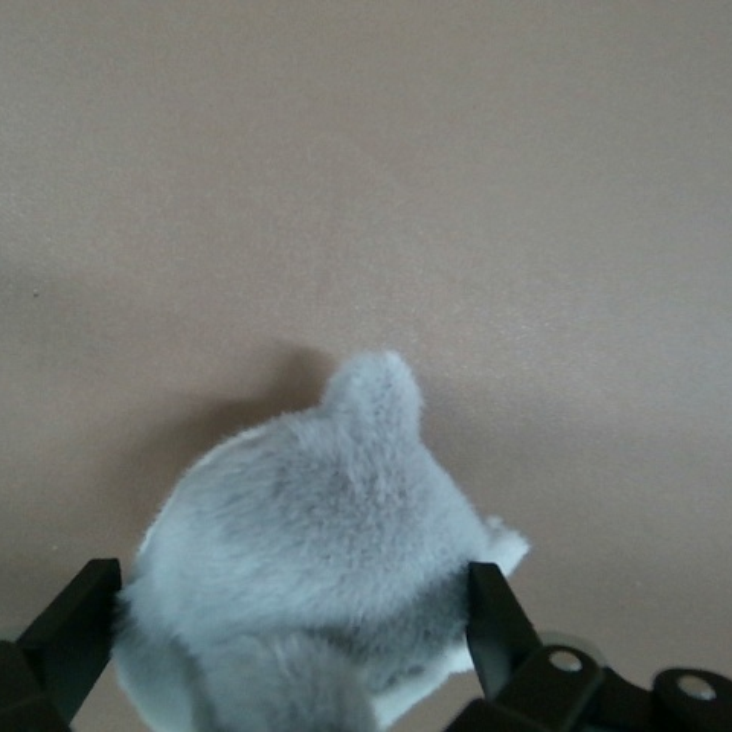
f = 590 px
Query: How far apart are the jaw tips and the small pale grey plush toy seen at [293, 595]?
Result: Estimated at 2 inches.
